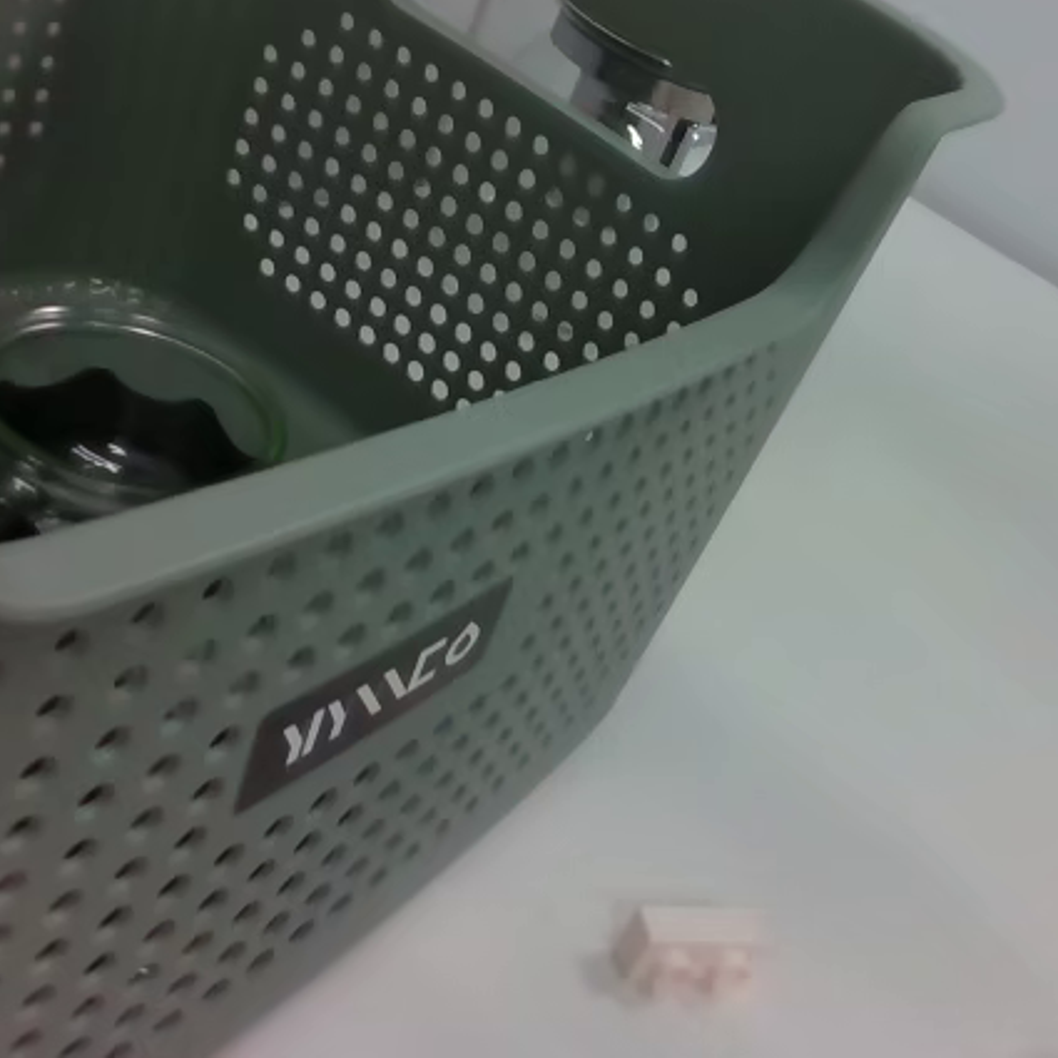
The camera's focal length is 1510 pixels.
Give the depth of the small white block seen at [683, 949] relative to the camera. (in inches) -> 13.6 inches, roughly.
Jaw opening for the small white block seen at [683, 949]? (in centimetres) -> It's about 2.1 centimetres across.
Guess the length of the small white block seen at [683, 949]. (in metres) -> 0.034 metres, roughly.
